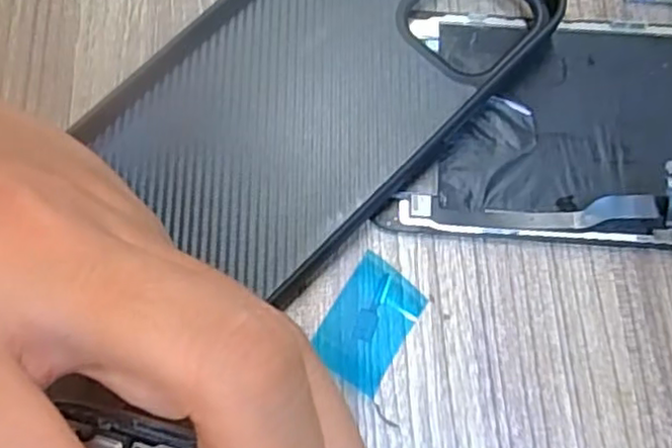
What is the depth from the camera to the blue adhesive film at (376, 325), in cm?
19.4
